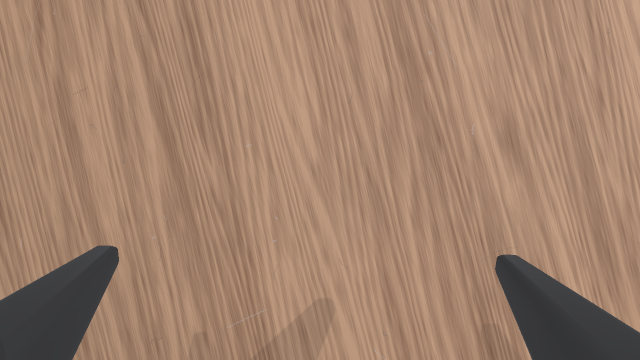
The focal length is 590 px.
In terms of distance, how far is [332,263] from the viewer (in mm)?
210

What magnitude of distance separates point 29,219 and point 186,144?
71mm

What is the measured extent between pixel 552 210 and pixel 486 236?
2.3cm

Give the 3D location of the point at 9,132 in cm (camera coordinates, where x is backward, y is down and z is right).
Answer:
(-23.1, -1.9, -12.2)

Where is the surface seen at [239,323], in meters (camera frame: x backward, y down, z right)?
(-0.217, 0.053, -0.030)

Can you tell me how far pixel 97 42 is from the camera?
224 mm

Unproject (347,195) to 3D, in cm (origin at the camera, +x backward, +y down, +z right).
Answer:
(-20.9, 0.6, 1.0)

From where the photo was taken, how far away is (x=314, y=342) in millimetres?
212

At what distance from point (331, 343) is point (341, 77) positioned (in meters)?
0.10

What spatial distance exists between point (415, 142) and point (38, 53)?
0.15 meters

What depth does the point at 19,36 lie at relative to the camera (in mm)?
229

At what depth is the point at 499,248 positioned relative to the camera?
0.20 metres

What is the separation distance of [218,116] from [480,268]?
10.8 cm

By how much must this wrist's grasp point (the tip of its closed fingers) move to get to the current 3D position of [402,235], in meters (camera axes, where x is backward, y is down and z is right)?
(-0.062, 0.000, 0.032)

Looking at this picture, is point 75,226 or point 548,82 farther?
point 75,226

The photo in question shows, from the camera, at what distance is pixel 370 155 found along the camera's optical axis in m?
0.21

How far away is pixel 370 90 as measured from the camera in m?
0.21

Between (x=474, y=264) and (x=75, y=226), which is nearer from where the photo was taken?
(x=474, y=264)

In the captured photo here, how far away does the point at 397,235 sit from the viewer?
8.13 inches

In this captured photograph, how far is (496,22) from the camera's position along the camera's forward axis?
0.655 ft

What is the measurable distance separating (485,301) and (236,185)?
9.7 centimetres

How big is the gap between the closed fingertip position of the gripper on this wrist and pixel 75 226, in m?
0.12

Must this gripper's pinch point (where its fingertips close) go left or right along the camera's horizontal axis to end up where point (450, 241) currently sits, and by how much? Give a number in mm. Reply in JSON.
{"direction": "right", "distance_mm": 48}

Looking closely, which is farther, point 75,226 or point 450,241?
point 75,226
